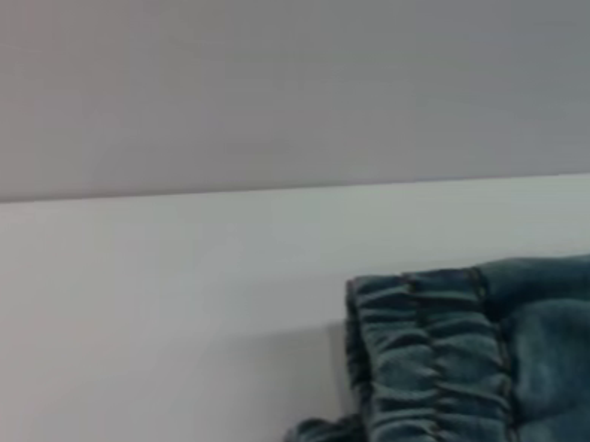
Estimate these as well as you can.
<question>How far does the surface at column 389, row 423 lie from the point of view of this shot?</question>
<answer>0.236 m</answer>
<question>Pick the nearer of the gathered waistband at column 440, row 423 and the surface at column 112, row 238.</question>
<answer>the gathered waistband at column 440, row 423</answer>
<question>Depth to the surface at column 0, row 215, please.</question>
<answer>0.354 m</answer>
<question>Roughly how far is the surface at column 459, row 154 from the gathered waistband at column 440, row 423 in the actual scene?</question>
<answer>0.160 m</answer>
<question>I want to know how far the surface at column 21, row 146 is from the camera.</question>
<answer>0.340 m</answer>
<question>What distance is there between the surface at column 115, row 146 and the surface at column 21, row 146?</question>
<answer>0.034 m</answer>
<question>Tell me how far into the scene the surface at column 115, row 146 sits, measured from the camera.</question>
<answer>0.346 m</answer>
